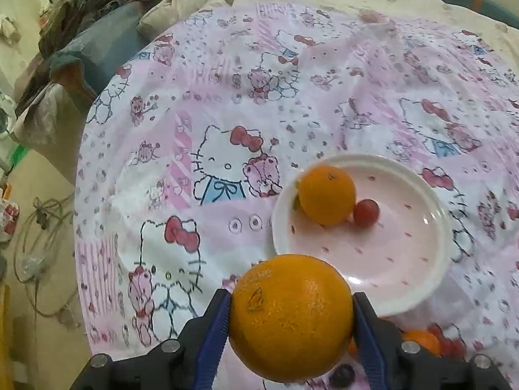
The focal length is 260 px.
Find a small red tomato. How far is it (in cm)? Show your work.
Pixel: (366, 212)
Opposite edges: (366, 199), (366, 228)
Apparent size = 228 - 199 = 29 px
Actual size ≈ 3.2 cm
Depth = focal length · actual size / apparent size = 260 · 3.2 / 29 = 28.7 cm
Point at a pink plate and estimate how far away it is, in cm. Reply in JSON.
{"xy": [396, 272], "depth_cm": 25.4}
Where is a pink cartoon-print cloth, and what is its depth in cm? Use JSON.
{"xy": [213, 130], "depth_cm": 33.5}
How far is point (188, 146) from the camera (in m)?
0.32
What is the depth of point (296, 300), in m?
0.10
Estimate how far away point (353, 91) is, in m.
0.35
